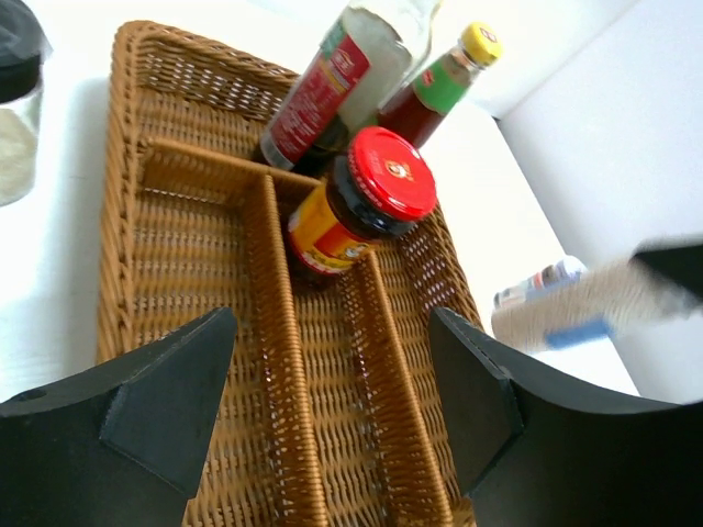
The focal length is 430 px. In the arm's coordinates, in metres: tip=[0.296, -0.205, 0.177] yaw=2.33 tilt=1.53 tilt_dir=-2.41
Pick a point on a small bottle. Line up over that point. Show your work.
Small bottle: pixel (23, 43)
Where the gripper would land: (189, 426)
Offset right in the picture ≈ -0.139 m
Offset up in the picture ≈ 0.127 m
Picture right, in the arm's axes = (cos(yaw), sin(yaw)) = (cos(2.33), sin(2.33)) = (-0.688, 0.725)
Picture up, in the arm's axes = (-sin(yaw), cos(yaw)) = (-0.725, -0.688)
Move = offset right × picture right + offset up × picture up = -0.139 × (-0.688, 0.725) + 0.127 × (-0.725, -0.688) = (0.004, -0.188) m
Goal = tip + move = (0.296, -0.205) + (0.004, -0.188) = (0.300, -0.393) m
Length of the move = √(0.004² + (-0.188)²) = 0.188 m
Lined up to begin with (within 0.02 m)? 0.188 ≥ 0.02, so no
